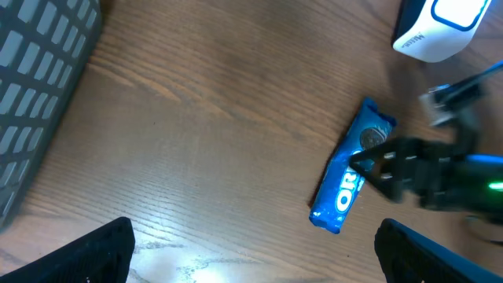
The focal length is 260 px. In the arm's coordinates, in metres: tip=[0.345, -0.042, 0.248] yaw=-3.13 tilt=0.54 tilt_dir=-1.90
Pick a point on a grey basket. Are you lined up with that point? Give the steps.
Grey basket: at (49, 27)
Where the gripper would land: (215, 175)
Gap right in the picture ~ -0.148 m
Gap up in the picture ~ 0.136 m
Picture right, in the arm's axes = (cos(yaw), sin(yaw)) = (cos(-3.13), sin(-3.13)) = (-1.000, -0.012)
Picture up, in the arm's axes = (-sin(yaw), cos(yaw)) = (0.012, -1.000)
Move = gap right * picture right + gap up * picture up = -0.148 * (-1.000, -0.012) + 0.136 * (0.012, -1.000) = (0.150, -0.134) m
Target = tip + move = (0.345, -0.042) + (0.150, -0.134) = (0.495, -0.176) m
Distance to move = sqrt(0.150**2 + (-0.134)**2) = 0.201 m
Lined up (within 0.02 m)? 0.201 >= 0.02, so no
